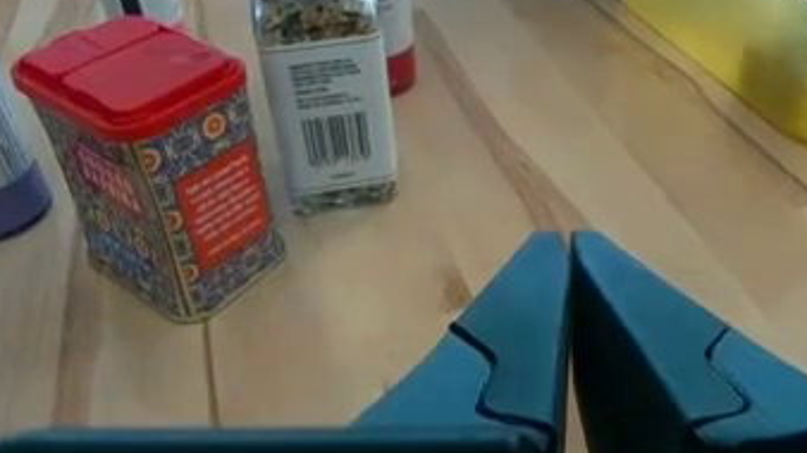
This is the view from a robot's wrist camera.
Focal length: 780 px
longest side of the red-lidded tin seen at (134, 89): 10 centimeters
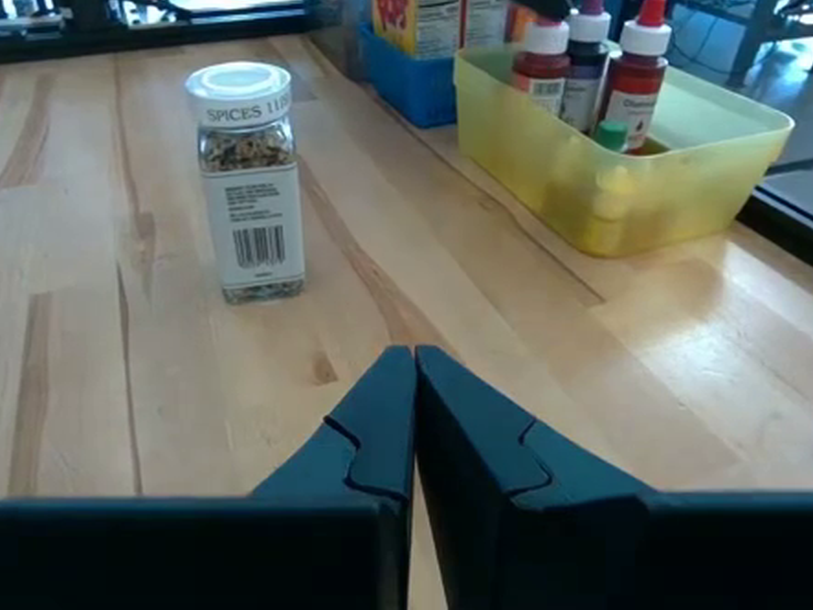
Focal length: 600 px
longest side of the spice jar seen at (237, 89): 11 centimeters
